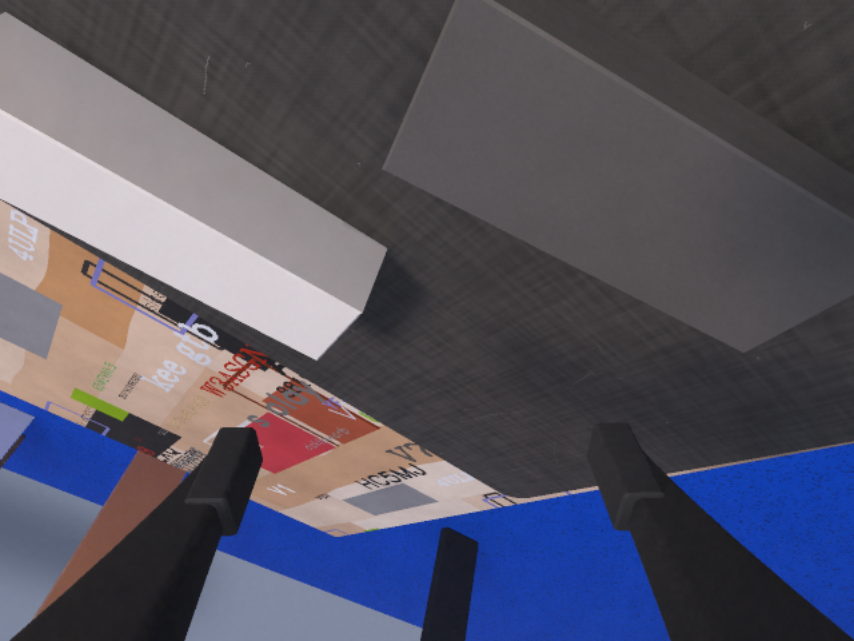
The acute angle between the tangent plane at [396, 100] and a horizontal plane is 0°.
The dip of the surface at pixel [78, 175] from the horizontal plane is 0°.
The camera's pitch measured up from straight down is 51°.
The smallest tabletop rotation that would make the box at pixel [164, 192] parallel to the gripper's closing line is 33°.
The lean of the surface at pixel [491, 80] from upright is 90°.
